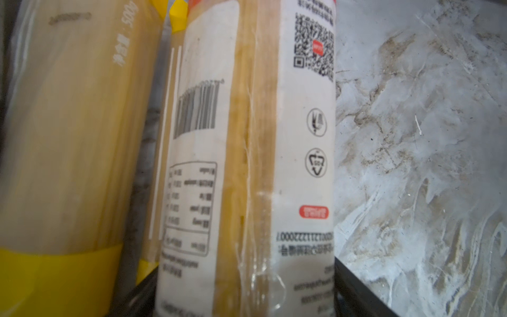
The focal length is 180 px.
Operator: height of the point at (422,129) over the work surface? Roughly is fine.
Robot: Roughly 0 millimetres.
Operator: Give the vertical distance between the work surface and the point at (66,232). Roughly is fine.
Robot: Roughly 31 millimetres.
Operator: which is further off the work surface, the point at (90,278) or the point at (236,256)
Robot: The point at (236,256).
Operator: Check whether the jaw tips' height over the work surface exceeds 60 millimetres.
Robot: No.
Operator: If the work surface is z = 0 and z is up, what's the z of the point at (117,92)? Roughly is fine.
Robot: Roughly 30 millimetres.
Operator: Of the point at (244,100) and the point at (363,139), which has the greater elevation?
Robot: The point at (244,100).
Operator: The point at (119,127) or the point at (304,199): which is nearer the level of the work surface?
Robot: The point at (119,127).
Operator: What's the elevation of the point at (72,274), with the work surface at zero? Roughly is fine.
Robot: Roughly 32 millimetres.
